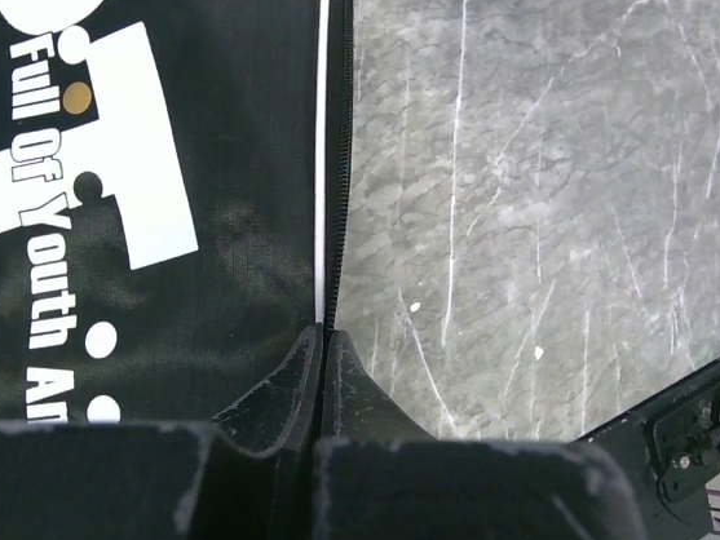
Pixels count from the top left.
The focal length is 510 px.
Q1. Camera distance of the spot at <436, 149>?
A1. 13.4 inches

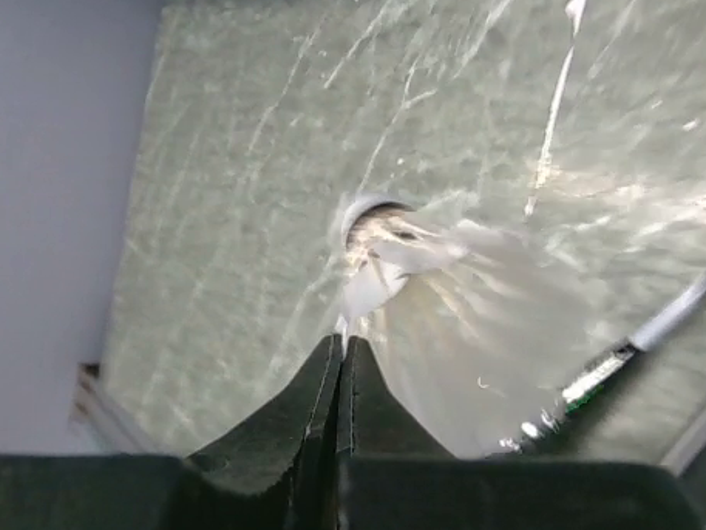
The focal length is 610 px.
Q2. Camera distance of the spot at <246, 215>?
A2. 20.3 inches

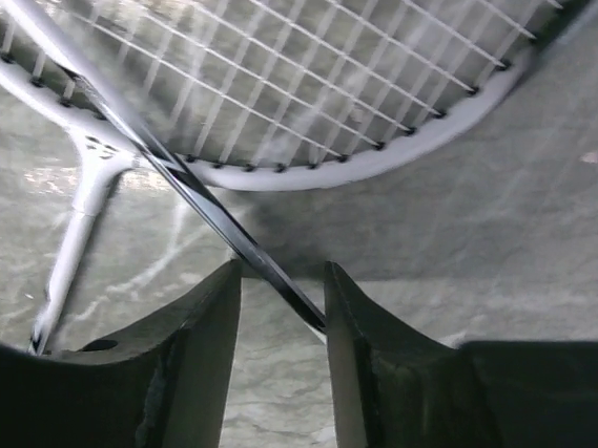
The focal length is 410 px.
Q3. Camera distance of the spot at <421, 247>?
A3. 5.8 inches

